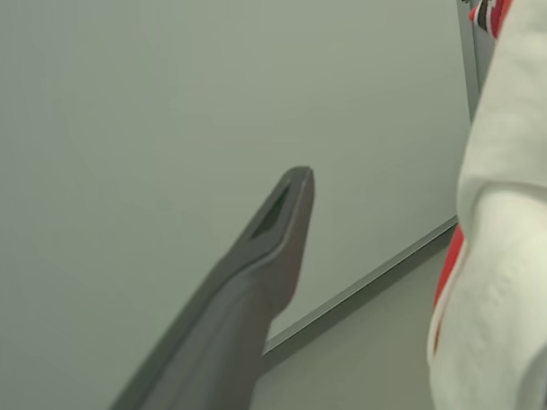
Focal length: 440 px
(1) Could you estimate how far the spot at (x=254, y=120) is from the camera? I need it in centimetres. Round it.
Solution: Close to 62 cm.
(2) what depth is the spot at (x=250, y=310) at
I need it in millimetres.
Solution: The spot at (x=250, y=310) sits about 83 mm away.
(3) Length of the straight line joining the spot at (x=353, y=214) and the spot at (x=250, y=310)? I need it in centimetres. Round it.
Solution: approx 67 cm
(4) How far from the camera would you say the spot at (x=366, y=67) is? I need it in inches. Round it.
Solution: About 25 in from the camera.
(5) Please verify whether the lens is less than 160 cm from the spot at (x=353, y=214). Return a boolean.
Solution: true
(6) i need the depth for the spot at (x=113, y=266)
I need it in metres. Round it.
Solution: 0.63 m.
